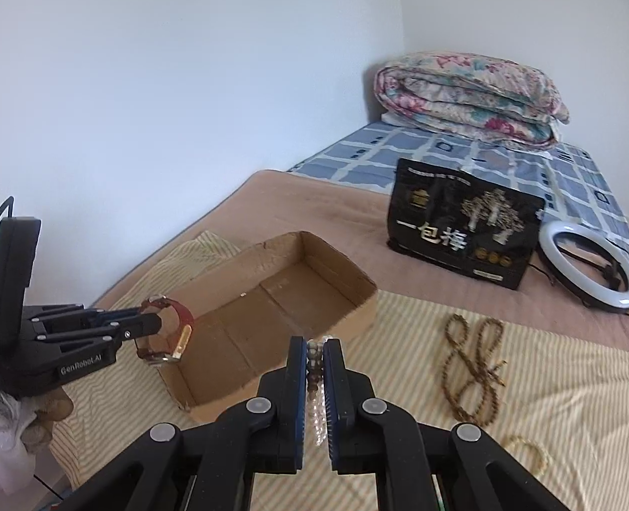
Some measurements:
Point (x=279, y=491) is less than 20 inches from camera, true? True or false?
true
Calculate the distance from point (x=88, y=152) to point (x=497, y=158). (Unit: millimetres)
1079 millimetres
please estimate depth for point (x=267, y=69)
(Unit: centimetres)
65.5 centimetres
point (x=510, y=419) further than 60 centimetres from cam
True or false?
false
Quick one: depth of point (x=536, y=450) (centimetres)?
21.4 centimetres
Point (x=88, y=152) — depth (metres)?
0.386 metres
